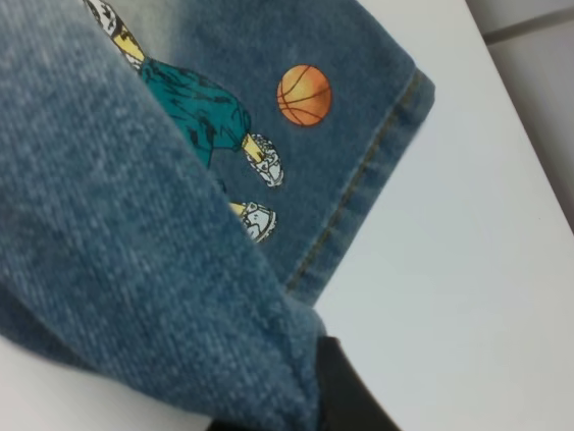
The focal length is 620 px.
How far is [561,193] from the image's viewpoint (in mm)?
351

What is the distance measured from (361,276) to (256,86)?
4.13 inches

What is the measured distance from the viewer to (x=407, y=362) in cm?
31.9

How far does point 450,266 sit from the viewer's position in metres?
0.32

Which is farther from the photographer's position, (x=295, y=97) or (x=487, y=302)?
(x=487, y=302)

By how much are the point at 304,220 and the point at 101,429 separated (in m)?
0.13

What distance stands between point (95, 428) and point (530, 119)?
0.870 ft

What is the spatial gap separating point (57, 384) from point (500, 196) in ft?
0.77

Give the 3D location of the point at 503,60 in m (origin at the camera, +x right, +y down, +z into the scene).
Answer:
(0.111, -0.080, 0.326)

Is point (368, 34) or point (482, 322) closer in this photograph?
point (368, 34)

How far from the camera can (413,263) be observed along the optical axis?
31.5 cm

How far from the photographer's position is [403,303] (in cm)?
31.5

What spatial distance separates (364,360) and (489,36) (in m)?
0.18

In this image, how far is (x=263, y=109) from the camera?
0.909 feet

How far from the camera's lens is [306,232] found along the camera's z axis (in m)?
0.29

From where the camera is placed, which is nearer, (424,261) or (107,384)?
(107,384)

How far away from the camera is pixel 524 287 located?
343mm

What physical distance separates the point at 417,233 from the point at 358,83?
8.2 cm

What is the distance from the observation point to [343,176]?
0.953 feet

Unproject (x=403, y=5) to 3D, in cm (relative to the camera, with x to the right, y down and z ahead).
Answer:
(5.5, -9.9, 30.0)

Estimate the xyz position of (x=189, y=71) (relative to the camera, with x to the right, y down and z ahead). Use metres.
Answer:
(-0.041, -0.061, 0.264)
